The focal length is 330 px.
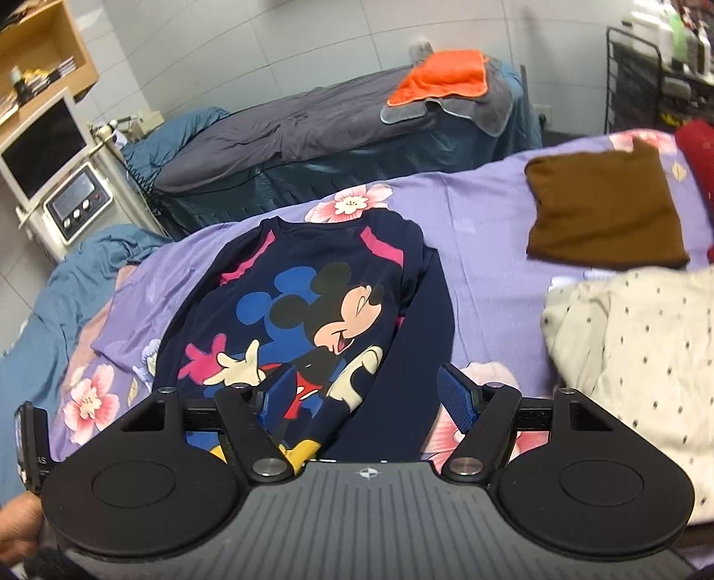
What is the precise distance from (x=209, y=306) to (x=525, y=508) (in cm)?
52.0

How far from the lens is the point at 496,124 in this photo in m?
0.730

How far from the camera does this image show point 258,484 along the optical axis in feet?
0.168

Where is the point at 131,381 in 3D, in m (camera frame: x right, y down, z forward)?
(-0.381, 0.151, 0.422)

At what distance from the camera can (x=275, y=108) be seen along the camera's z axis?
50.60 inches

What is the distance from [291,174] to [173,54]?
1458 mm

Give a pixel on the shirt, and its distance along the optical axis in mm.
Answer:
(313, 308), 431 mm

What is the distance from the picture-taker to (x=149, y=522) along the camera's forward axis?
34 mm

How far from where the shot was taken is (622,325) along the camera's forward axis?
184 mm

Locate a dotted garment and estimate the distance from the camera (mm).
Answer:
[634, 348], 165 mm

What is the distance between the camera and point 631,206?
322mm

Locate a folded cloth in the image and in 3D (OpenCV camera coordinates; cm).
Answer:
(603, 210), at (30.7, -10.1, 34.3)

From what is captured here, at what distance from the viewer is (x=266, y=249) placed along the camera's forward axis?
0.539 m

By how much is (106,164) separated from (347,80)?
1.046 m

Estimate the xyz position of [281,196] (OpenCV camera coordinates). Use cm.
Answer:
(-29.1, -31.1, 107.9)

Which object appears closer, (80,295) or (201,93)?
(80,295)

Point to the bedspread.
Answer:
[487,214]

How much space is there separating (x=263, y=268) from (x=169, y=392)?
1.454ft

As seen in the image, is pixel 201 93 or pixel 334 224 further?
pixel 201 93

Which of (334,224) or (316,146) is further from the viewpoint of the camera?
(316,146)

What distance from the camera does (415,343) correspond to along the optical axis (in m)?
0.352
